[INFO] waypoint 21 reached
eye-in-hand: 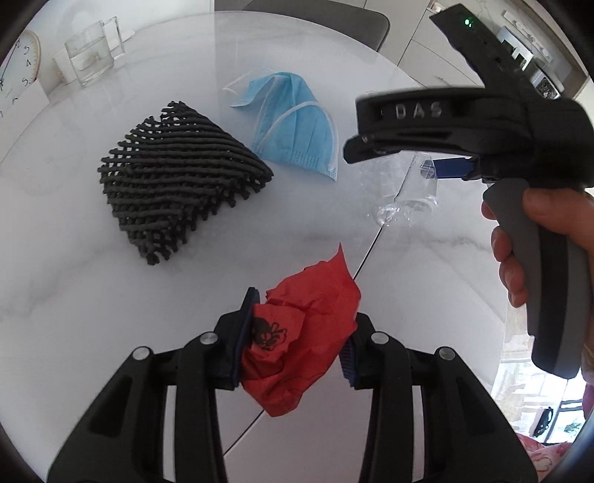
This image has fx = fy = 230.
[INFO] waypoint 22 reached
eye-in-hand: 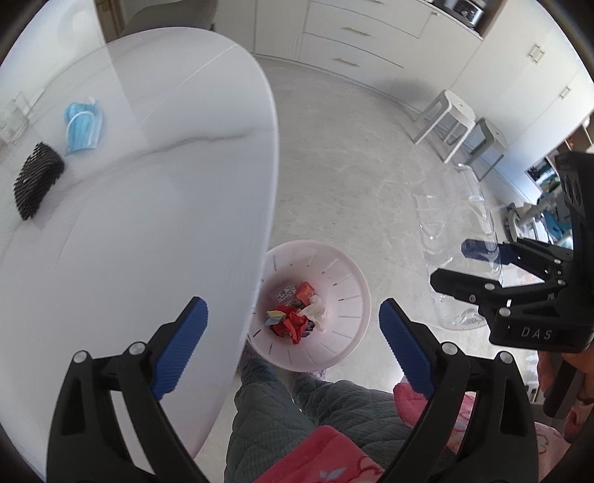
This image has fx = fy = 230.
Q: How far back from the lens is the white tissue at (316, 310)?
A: Around 58.3 cm.
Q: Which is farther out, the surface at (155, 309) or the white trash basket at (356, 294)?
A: That would be the white trash basket at (356, 294).
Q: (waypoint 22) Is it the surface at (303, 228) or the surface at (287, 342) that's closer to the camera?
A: The surface at (287, 342) is closest.
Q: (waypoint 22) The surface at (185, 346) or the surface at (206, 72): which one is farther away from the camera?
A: My answer is the surface at (206, 72).
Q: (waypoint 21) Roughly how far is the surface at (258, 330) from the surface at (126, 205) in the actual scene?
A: They're about 13.1 cm apart.
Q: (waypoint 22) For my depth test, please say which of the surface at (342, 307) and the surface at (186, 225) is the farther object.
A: The surface at (342, 307) is more distant.
